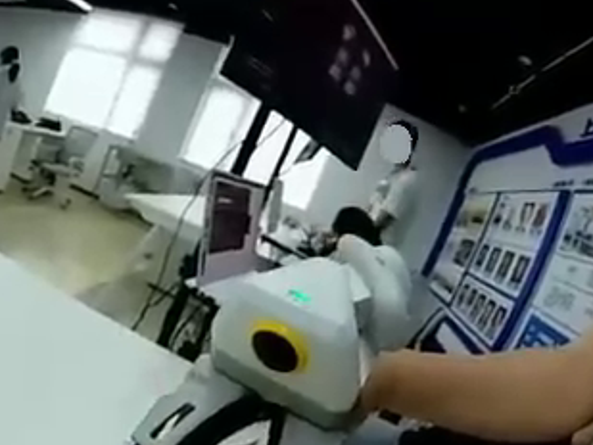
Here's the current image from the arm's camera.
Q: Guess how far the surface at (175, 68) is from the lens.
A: Estimated at 4.93 m.
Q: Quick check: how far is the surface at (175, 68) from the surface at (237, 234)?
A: Around 4.68 m, point to point.
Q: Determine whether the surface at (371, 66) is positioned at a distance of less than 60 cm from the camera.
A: Nope
